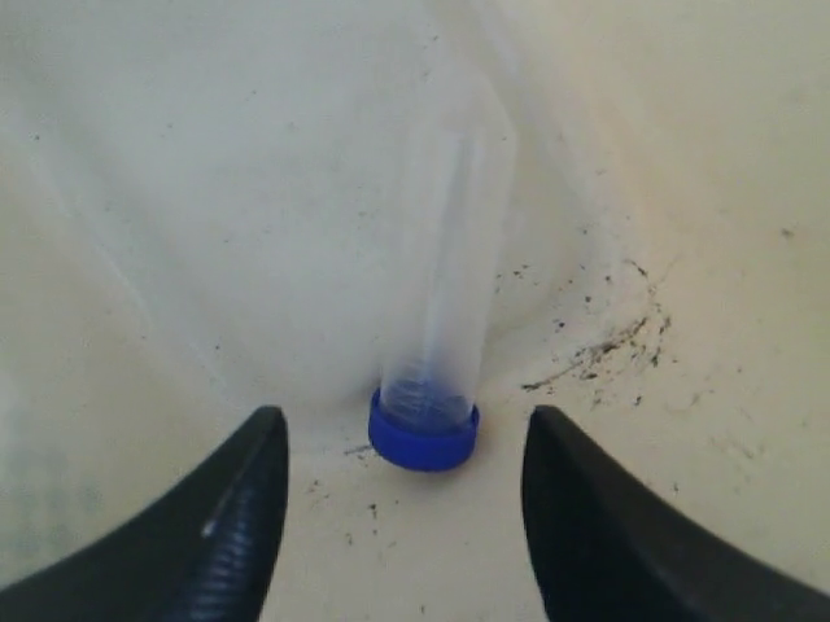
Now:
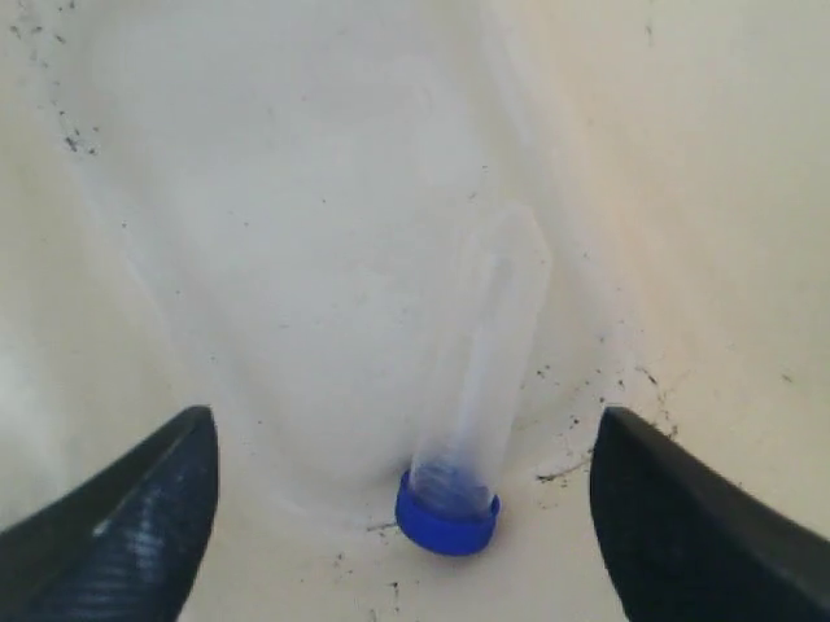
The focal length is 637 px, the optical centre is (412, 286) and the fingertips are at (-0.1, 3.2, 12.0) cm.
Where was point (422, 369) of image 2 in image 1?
[384, 279]
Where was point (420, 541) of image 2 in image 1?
[397, 460]
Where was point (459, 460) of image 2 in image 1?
[432, 373]
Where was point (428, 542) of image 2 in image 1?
[406, 461]
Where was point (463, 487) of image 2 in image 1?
[439, 400]
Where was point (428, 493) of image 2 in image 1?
[402, 410]
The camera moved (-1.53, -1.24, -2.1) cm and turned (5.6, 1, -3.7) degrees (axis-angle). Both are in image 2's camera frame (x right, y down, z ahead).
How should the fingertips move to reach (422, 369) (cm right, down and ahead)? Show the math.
Match in image 1: (384, 279)
Lens distortion: small
Without the rotation = (384, 279) rotated by (-5.6, -1, 3.7) degrees = (371, 339)
Disparity in x = 371 - 422 = -51 px
Pixels from centre = 371 - 412 = -41 px
Depth = (focal length · move right - pixels from centre · move ahead) / disparity = (637 · (-1.53) - (-41) · (-2.1)) / (-51) = (-974.61 - 86.1) / (-51) = -1060.71 / (-51) = 20.8 cm
Right of the camera = (x - centre x) · depth / focal length = (422 - 412) · 20.8 / 637 = 0.3 cm
Down from the camera = (y - centre y) · depth / focal length = (369 - 286) · 20.8 / 637 = 2.7 cm
Offset = (right, down, depth) - fingertips = (0.3, 2.7, 20.8) - (-0.1, 3.2, 12.0) = (0.4, -0.5, 8.8) cm
If I closed now, would that point be between the fingertips? no
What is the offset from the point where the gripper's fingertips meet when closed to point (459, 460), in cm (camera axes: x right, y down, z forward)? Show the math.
Match in image 1: (432, 373)
Lens distortion: small
Without the rotation = (432, 373) rotated by (-5.6, -1, 3.7) degrees = (413, 438)
Disparity in x = 413 - 459 = -46 px
Pixels from centre = 413 - 412 = 1 px
Depth = (focal length · move right - pixels from centre · move ahead) / disparity = (637 · (-1.53) - 1 · (-2.1)) / (-46) = (-974.61 - (-2.1)) / (-46) = -972.51 / (-46) = 21.1 cm
Right of the camera = (x - centre x) · depth / focal length = (459 - 412) · 21.1 / 637 = 1.6 cm
Down from the camera = (y - centre y) · depth / focal length = (460 - 286) · 21.1 / 637 = 5.8 cm
Offset = (right, down, depth) - fingertips = (1.6, 5.8, 21.1) - (-0.1, 3.2, 12.0) = (1.7, 2.6, 9.1) cm
If I closed now, would that point be between the fingertips? no
